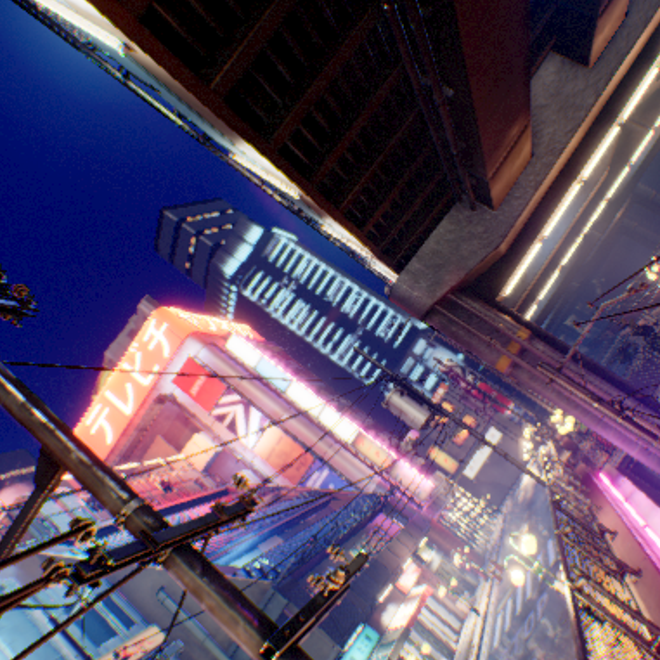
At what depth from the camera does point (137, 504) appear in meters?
3.89

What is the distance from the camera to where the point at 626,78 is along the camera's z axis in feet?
57.7

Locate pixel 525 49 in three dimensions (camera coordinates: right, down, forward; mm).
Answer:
(4305, -6158, 11499)

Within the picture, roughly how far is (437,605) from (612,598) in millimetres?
27906

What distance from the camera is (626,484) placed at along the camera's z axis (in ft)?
49.3

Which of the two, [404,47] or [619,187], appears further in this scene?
[619,187]

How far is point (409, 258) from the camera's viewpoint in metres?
19.0

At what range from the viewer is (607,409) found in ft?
36.8

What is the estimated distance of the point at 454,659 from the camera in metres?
25.4

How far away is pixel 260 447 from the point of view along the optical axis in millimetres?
43185

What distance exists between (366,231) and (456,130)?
3.32m

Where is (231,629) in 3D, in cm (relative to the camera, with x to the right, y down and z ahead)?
(-58, 181, 353)

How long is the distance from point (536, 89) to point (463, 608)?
26.4 m

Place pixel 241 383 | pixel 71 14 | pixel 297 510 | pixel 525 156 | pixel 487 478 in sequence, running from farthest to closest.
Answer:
pixel 487 478 > pixel 241 383 > pixel 297 510 > pixel 525 156 > pixel 71 14

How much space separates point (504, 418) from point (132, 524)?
62693 millimetres

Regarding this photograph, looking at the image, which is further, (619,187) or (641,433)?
(619,187)

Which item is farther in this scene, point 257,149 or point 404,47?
point 404,47

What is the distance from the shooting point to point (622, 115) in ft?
59.4

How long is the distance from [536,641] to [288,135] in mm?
15352

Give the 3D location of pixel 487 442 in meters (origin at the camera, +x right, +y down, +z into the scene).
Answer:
(5.61, 3.91, 19.21)

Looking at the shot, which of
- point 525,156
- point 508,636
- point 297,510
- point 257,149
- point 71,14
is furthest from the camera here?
point 297,510

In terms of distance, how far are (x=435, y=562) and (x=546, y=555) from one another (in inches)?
490

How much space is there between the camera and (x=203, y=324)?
51.6 m
